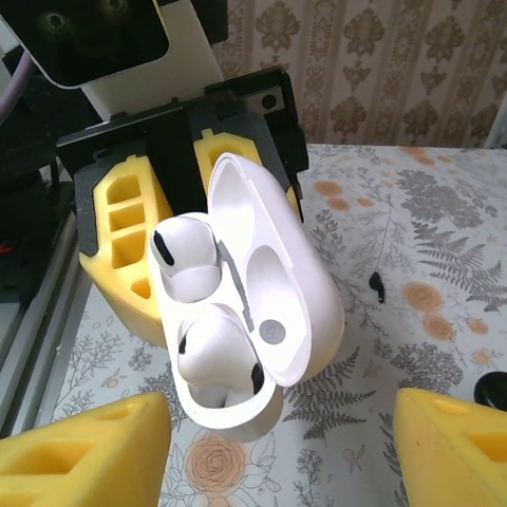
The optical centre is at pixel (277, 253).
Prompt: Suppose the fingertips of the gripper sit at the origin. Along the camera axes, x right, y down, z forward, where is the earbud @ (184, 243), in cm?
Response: -2.4, -3.8, 0.6

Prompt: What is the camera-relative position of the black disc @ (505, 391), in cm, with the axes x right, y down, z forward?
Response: 17.3, 10.5, 31.0

